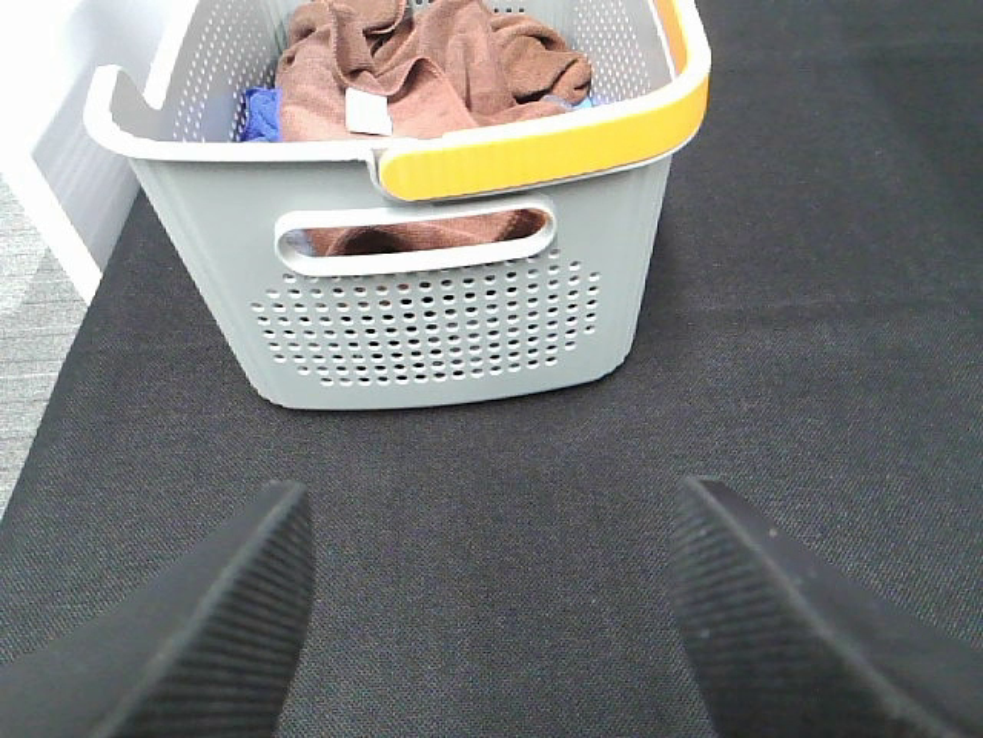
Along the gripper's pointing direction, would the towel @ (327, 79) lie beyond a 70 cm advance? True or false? false
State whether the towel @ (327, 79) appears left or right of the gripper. left
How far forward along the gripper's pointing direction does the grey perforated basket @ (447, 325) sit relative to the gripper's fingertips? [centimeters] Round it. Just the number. 26
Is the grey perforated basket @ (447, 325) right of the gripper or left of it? left
